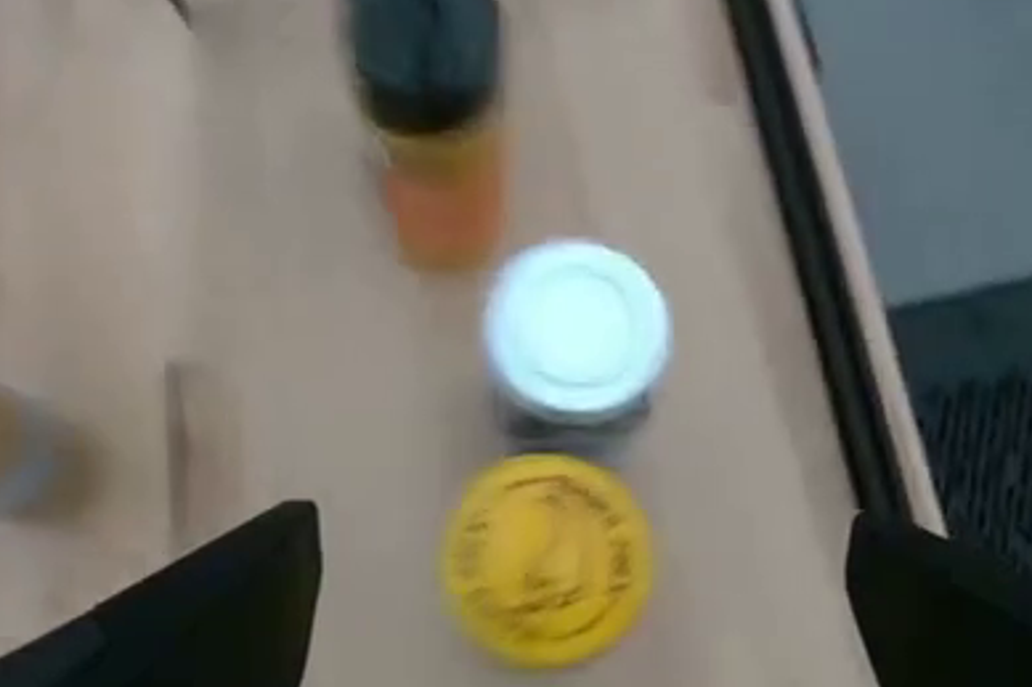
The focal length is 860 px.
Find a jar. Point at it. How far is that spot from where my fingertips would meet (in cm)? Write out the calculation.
Where the fingertips would meet: pixel (592, 549), depth ≈ 10.9 cm
Jar: pixel (577, 311), depth ≈ 21.0 cm
Ahead = object depth - fingertip depth = 21.0 - 10.9 = 10.1 cm
Right of the fingertips ≈ 0.6 cm
Down from the fingertips ≈ -4.1 cm
Straight-line distance = √(ahead² + right² + down²) = √(10.1² + 0.6² + (-4.1)²) = 10.9 cm
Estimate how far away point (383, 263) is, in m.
0.489
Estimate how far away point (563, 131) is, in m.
0.347
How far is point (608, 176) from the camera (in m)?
0.342
